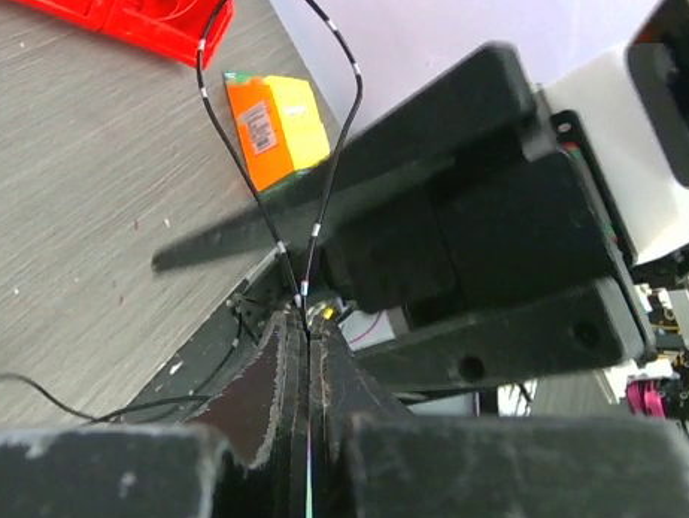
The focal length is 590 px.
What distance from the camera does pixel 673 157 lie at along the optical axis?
15.5 cm

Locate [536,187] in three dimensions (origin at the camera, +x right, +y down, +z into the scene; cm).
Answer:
(5.4, -2.0, 16.6)

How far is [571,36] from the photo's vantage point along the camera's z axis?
0.706 m

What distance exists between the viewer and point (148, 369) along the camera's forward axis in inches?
19.76

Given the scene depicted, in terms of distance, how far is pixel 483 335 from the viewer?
165 mm

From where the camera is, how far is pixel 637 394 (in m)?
4.386

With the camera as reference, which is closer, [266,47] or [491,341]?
[491,341]

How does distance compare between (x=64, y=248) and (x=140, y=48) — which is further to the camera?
(x=140, y=48)

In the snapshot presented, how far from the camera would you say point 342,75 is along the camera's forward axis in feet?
2.765

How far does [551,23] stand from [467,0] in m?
0.104

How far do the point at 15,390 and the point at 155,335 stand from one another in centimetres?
12.8

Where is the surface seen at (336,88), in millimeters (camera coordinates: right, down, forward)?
(-13, -250, 858)

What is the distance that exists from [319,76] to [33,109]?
0.465 m

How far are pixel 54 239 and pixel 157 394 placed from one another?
15.7 centimetres

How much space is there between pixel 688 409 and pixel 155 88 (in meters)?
4.613

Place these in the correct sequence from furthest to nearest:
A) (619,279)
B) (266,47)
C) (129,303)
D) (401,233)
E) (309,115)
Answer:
(266,47) > (309,115) > (129,303) > (401,233) > (619,279)

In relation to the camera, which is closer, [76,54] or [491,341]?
[491,341]

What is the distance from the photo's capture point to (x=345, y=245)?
206 mm

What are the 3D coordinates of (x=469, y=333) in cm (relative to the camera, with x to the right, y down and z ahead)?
(3.5, 2.1, 16.6)

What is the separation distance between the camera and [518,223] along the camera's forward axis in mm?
171

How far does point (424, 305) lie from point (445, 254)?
0.019 m

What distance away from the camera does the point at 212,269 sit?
0.586m

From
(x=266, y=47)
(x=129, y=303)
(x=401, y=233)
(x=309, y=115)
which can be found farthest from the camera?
(x=266, y=47)
